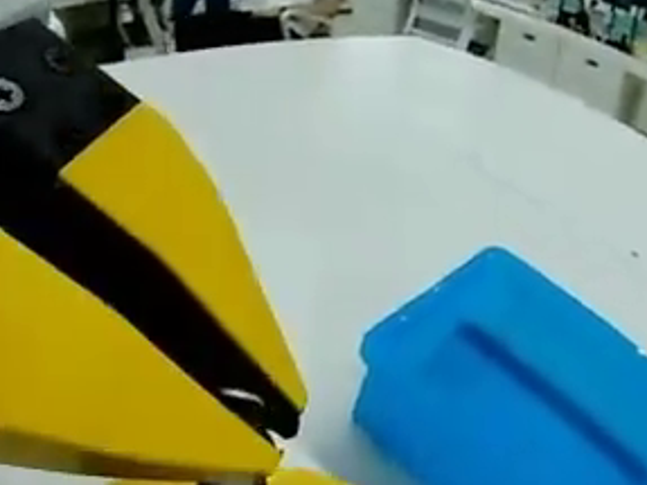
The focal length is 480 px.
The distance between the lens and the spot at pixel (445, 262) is 0.337 meters.
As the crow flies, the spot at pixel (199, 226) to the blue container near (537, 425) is 0.240 meters.
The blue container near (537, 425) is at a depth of 0.228 meters.
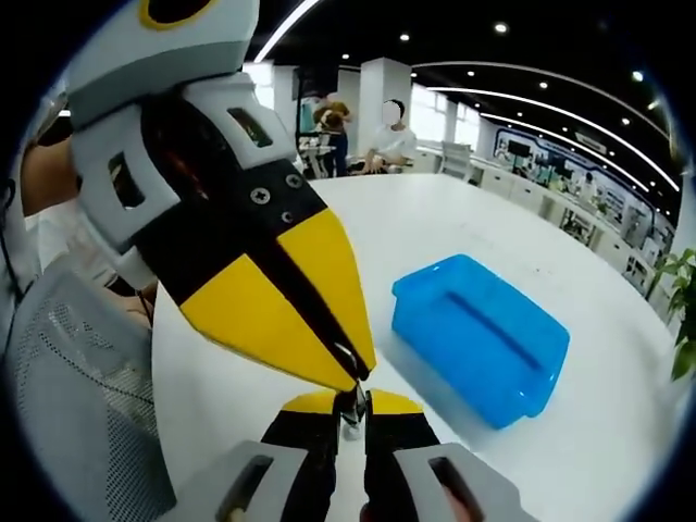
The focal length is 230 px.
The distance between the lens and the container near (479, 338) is 0.219 meters.
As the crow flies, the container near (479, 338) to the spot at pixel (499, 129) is 6.759 meters.
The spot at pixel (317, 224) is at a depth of 0.064 meters.
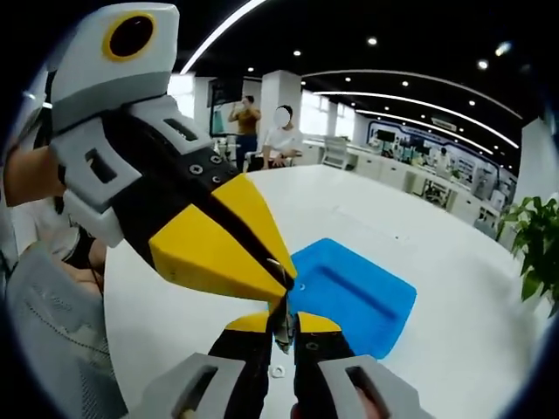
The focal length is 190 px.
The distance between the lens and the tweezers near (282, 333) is 0.087 meters.
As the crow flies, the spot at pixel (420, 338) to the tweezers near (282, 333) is 0.236 meters.
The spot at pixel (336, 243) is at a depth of 0.279 meters.
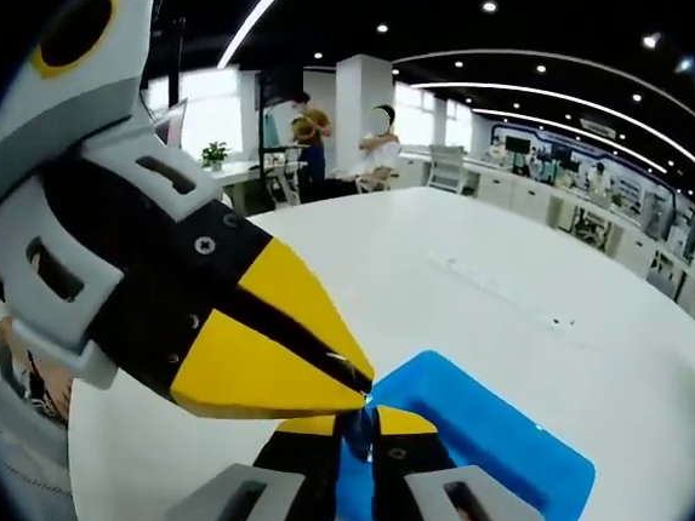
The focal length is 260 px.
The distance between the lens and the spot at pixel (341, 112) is 3.503 meters.
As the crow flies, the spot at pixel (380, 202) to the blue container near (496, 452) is 0.708 meters.
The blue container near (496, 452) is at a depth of 0.126 meters.
